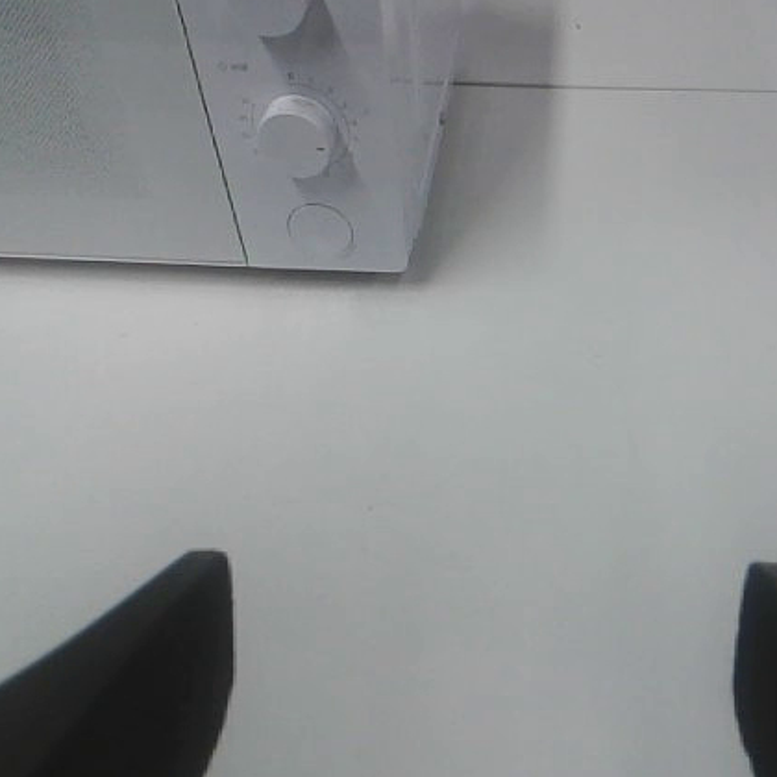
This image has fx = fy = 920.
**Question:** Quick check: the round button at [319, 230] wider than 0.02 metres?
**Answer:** yep

